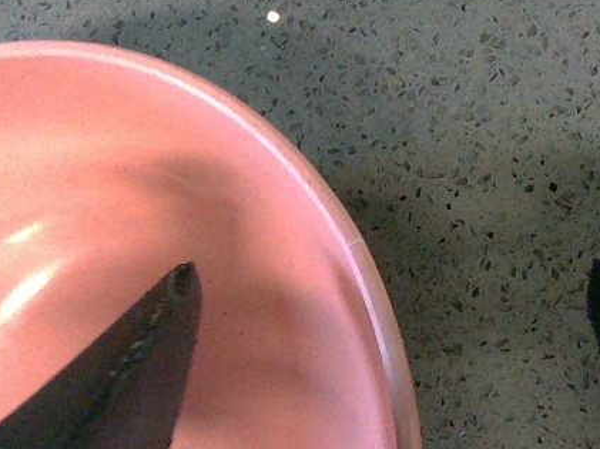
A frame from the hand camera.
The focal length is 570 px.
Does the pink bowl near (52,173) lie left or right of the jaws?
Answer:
Left.
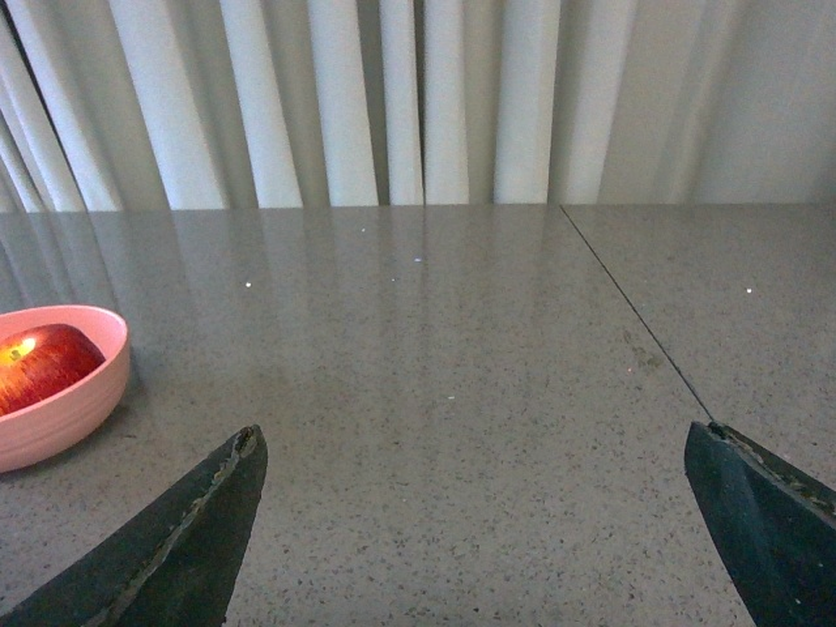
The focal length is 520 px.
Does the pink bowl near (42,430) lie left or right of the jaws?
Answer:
Left.
